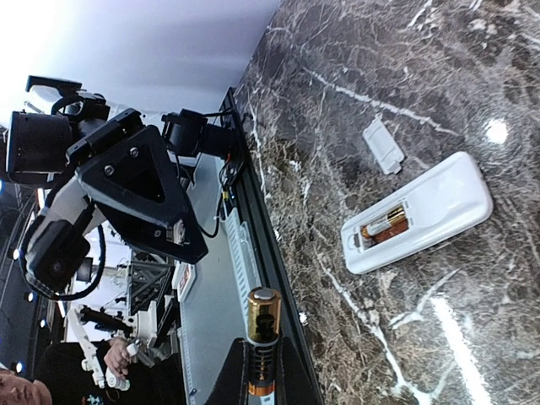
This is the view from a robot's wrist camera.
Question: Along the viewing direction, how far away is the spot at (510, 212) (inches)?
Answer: 5.3 in

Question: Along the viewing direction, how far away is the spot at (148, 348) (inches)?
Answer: 37.8 in

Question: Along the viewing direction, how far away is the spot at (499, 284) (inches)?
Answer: 5.2 in

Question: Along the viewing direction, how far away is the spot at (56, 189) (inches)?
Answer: 7.2 in

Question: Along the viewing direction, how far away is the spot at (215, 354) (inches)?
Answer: 19.2 in

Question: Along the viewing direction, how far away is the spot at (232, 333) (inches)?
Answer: 17.3 in

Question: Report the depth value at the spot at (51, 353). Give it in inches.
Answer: 27.7 in

